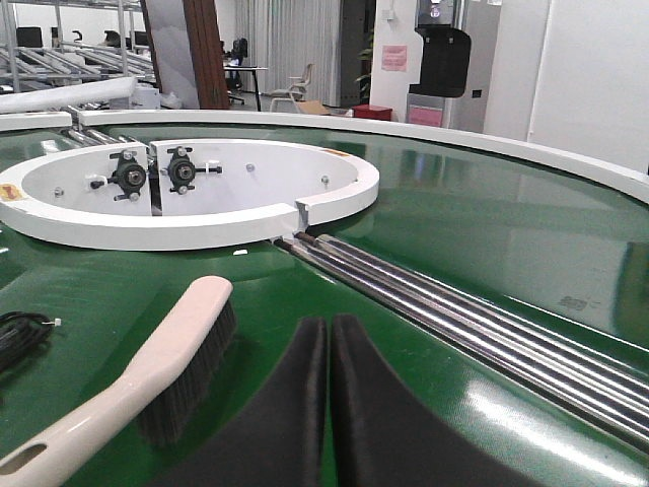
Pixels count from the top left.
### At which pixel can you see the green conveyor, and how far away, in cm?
column 488, row 233, 74.9 cm

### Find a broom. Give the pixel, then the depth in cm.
column 152, row 371, 30.9 cm

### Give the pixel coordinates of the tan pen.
No tan pen visible

